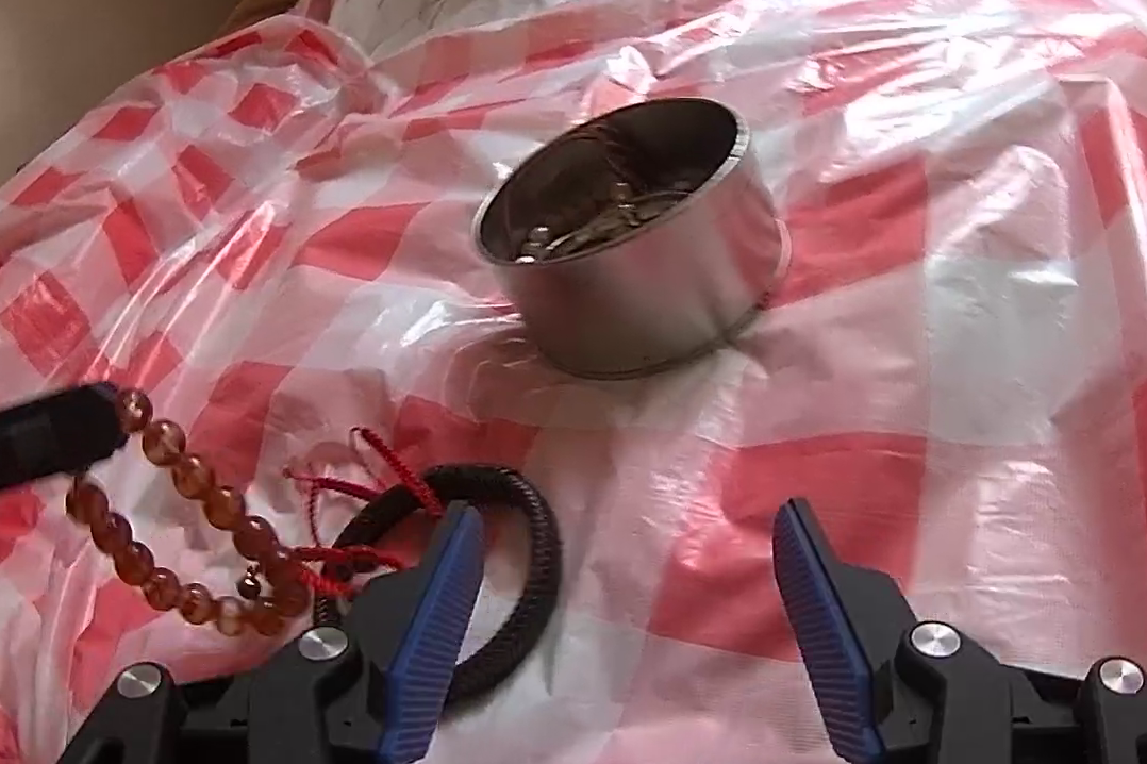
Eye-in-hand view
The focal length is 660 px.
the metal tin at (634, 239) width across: 0.084 m.
